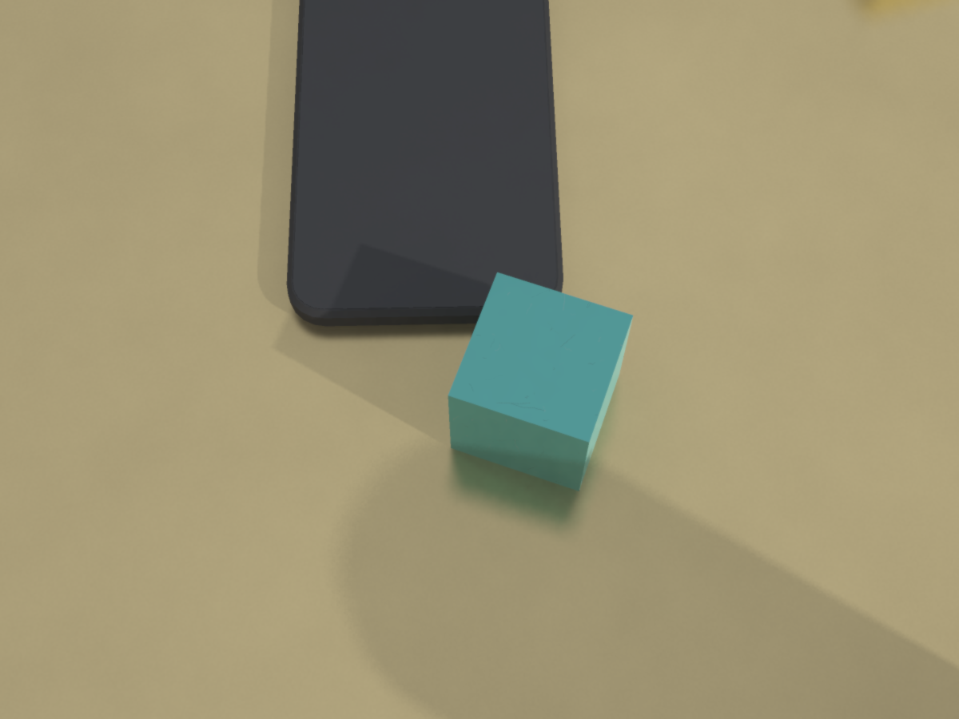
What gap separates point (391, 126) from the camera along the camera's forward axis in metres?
0.388

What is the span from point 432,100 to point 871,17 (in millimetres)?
141

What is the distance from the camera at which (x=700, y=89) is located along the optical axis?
40.3cm

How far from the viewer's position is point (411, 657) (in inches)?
13.06

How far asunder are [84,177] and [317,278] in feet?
0.266

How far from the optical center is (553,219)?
375 mm

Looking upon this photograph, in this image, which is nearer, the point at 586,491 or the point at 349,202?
the point at 586,491

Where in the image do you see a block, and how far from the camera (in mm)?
(537, 380), 324 mm

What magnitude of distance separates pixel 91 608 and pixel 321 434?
7.3cm

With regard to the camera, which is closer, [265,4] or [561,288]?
[561,288]

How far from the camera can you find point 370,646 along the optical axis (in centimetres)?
33.3

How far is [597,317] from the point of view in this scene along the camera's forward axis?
13.03 inches

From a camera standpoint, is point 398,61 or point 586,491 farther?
point 398,61

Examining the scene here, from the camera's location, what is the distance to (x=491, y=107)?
0.391m

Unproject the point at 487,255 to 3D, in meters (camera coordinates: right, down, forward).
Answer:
(0.002, -0.029, 0.370)

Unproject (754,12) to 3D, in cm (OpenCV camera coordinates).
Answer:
(8.6, -10.9, 41.5)

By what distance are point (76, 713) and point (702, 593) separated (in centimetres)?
15.9

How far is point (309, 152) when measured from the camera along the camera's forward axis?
38.4 cm
